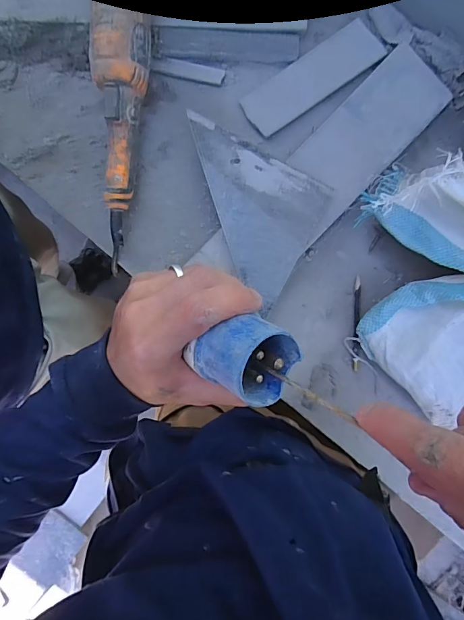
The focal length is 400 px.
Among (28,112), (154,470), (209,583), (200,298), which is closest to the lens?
(200,298)

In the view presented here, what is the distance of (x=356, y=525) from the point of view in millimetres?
309

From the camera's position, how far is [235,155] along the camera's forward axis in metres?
0.461

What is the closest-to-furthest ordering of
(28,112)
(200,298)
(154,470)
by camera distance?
(200,298) < (154,470) < (28,112)

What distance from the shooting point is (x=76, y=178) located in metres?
0.491

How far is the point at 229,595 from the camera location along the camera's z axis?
253 mm

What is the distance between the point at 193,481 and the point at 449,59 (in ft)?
1.835

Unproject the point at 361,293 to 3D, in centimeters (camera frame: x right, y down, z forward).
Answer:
(17.2, -2.2, 52.6)

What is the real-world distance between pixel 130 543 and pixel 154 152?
0.423m

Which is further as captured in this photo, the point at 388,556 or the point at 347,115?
the point at 347,115

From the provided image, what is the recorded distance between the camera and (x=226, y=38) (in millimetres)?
470

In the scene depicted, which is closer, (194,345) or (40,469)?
(194,345)

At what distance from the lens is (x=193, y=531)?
0.318 m

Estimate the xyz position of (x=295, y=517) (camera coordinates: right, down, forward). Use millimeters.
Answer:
(47, 154, 296)

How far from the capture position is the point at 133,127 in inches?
17.87

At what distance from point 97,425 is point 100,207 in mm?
321

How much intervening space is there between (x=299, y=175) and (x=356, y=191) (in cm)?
8.1

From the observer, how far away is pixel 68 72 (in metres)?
0.481

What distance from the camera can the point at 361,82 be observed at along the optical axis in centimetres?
48.1

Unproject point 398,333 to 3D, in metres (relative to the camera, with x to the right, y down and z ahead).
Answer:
(0.199, 0.028, 0.475)

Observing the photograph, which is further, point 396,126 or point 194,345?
point 396,126

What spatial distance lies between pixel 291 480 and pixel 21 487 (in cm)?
21.1

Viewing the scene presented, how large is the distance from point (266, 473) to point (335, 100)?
16.97 inches
